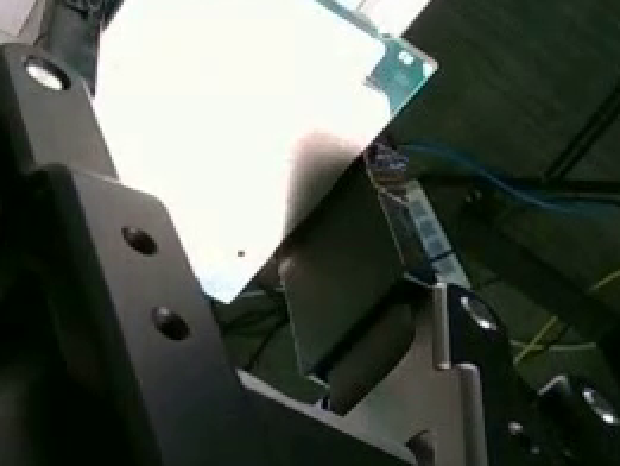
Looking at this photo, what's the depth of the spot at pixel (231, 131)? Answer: 154 millimeters
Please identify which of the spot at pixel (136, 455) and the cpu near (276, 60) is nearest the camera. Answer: the spot at pixel (136, 455)
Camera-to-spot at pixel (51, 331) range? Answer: 86 millimeters
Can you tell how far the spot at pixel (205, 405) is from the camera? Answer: 78 millimeters
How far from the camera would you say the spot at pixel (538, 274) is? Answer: 1523 millimeters
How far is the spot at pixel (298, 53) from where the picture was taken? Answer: 152 millimeters
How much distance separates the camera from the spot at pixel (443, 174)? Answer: 1403 millimeters
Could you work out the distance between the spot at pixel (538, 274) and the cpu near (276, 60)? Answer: 1419 millimeters
